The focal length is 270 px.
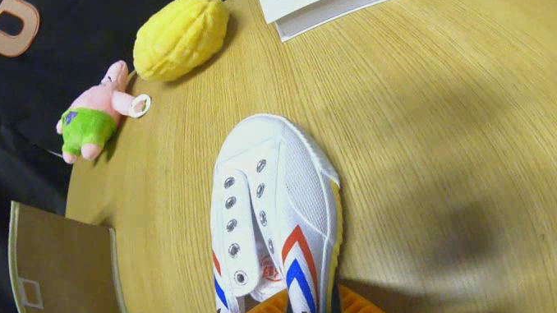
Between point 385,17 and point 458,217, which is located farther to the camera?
point 385,17

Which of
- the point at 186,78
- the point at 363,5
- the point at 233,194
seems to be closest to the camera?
the point at 233,194

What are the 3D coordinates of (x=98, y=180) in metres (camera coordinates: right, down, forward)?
(-0.343, 0.041, 0.428)

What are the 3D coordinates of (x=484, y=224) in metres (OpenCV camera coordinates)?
(0.116, 0.042, 0.116)

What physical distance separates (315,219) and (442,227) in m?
0.076

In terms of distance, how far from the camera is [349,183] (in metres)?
0.170

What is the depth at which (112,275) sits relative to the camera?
290 millimetres

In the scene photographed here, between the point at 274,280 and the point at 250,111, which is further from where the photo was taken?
the point at 250,111

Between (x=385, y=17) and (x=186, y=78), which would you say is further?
(x=186, y=78)

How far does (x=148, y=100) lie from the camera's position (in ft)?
1.256

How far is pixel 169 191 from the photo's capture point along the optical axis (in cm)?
27.5

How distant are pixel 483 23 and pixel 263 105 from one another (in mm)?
219

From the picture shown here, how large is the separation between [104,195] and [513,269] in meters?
0.525

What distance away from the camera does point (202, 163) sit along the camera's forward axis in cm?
25.8

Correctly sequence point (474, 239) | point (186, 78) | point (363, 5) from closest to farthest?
point (474, 239) < point (363, 5) < point (186, 78)

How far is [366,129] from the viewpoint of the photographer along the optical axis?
0.583 ft

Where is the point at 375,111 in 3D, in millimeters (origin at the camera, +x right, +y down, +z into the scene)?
(67, -38, 180)

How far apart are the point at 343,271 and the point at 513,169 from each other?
0.130 meters

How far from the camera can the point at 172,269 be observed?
0.237 m

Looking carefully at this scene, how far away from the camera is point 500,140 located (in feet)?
0.408

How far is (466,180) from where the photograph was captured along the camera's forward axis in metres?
0.130

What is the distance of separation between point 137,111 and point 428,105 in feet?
1.313

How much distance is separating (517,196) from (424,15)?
0.633 feet
